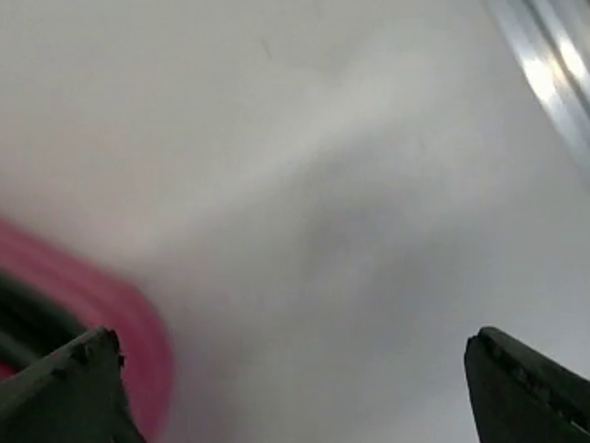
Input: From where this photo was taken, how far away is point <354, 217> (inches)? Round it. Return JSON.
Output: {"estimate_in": 14}
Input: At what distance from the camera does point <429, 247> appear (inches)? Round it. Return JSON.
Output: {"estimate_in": 14}
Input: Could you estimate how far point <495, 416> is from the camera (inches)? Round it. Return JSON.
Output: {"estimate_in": 5}
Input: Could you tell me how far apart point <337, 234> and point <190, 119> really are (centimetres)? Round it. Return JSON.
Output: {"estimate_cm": 10}
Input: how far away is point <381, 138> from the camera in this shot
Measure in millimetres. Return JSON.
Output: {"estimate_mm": 358}
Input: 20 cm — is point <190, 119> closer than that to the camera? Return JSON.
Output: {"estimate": false}
